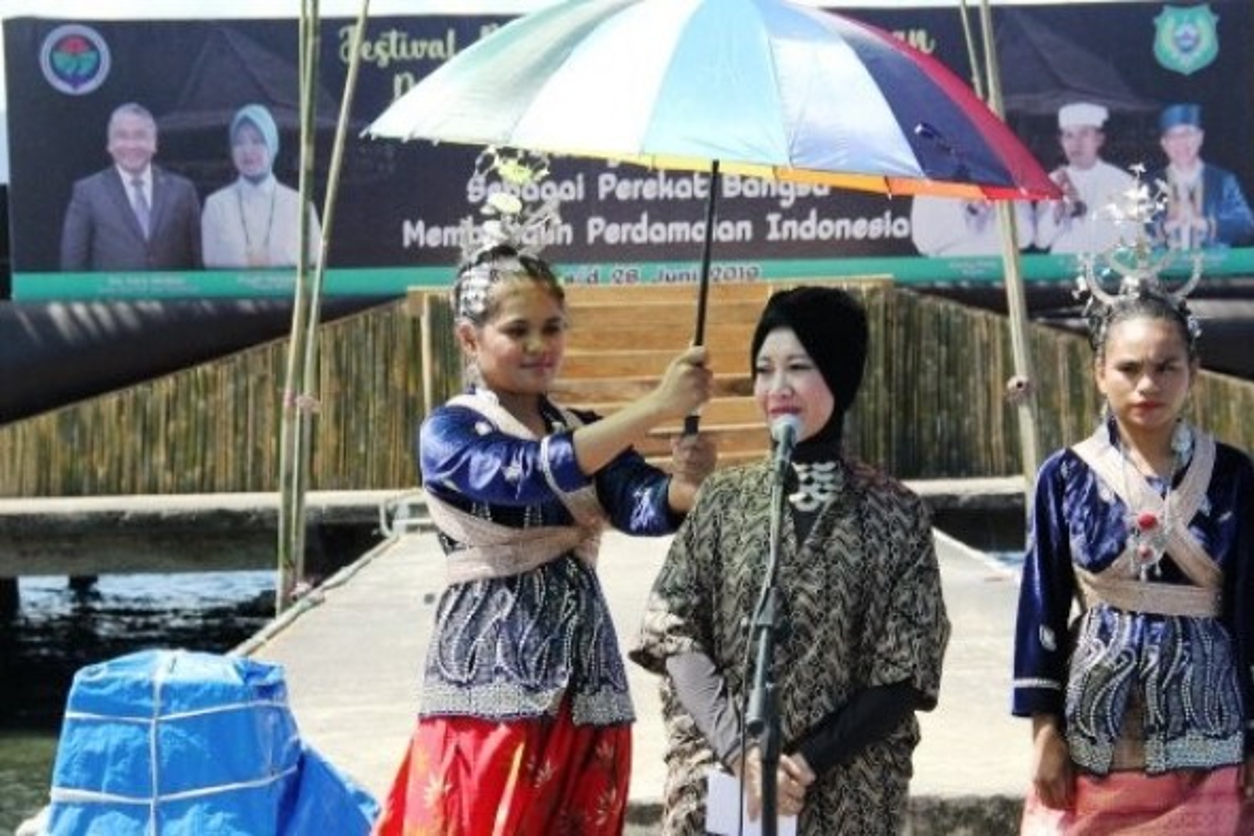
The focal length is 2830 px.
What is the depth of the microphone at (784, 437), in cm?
409.0
